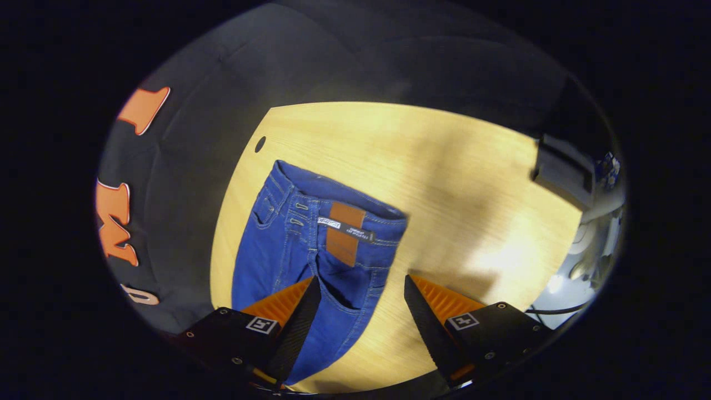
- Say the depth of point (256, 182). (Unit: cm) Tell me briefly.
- The z-distance from the camera to point (256, 182) is 38.3 centimetres.
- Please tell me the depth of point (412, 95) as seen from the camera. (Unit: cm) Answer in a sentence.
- The distance from the camera to point (412, 95) comes out to 56.3 centimetres.
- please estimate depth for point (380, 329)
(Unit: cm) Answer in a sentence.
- From where the picture was taken, point (380, 329) is about 15.4 centimetres away.
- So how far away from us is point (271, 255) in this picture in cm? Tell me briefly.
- The distance from the camera to point (271, 255) is 26.7 centimetres.
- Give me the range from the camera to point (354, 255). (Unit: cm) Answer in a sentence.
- The estimated depth of point (354, 255) from the camera is 15.9 centimetres.
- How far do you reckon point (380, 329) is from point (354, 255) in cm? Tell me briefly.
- Point (380, 329) and point (354, 255) sit about 11.2 centimetres from each other.
